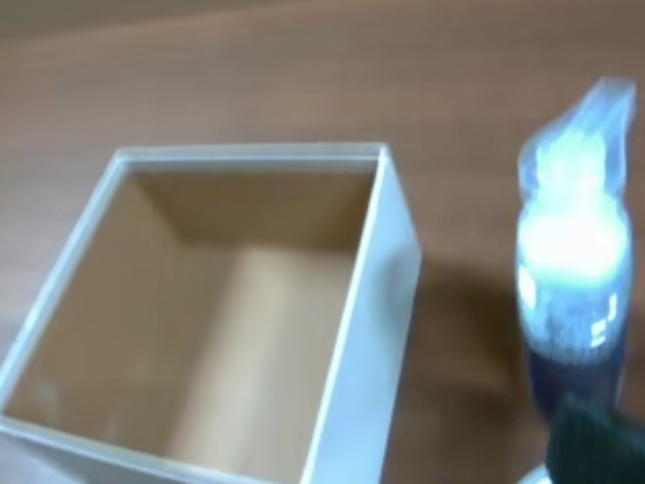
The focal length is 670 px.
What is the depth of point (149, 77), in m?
0.693
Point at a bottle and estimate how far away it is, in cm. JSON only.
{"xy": [575, 234], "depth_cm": 25.4}
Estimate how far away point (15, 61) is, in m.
0.833
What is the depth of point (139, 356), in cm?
46.1
